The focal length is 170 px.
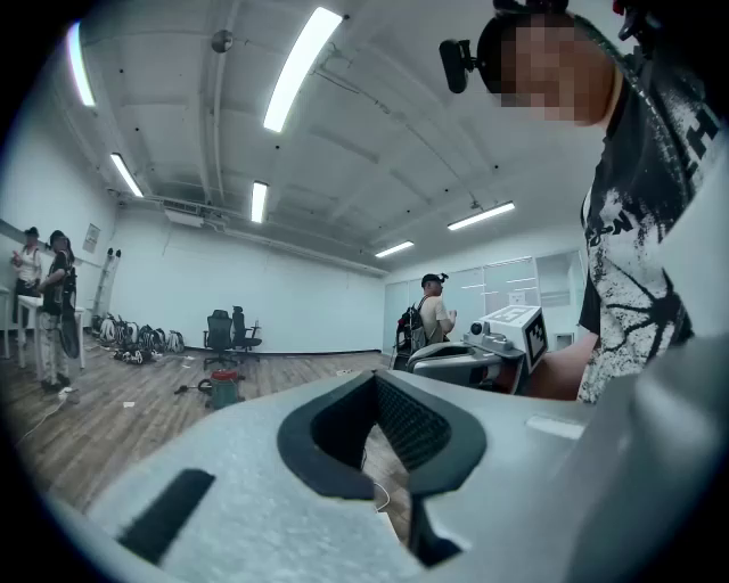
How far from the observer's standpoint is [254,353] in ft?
12.007

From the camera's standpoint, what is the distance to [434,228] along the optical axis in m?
4.368

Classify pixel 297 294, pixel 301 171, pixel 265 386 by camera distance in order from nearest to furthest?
pixel 265 386
pixel 301 171
pixel 297 294

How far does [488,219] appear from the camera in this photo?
346.7cm

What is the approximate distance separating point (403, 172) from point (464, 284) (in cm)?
282.3

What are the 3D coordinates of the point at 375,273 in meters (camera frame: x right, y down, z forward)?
(0.195, -0.524, 6.223)

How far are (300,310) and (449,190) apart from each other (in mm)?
4679

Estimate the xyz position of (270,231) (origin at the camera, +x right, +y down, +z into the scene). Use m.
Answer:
(-2.525, -1.438, 3.904)

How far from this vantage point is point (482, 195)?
291.0 cm

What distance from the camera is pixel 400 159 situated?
2.623 meters

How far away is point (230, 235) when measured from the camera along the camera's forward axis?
3600 mm

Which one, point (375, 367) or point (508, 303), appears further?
point (375, 367)

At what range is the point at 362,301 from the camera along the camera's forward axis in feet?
18.870

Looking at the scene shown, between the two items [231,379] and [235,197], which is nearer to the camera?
[231,379]

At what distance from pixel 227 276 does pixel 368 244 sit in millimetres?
4140

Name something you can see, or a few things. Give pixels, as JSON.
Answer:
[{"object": "ceiling lights", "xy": [299, 70]}]

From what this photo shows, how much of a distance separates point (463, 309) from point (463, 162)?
121.27 inches

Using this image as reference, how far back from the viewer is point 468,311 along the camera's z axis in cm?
363.9
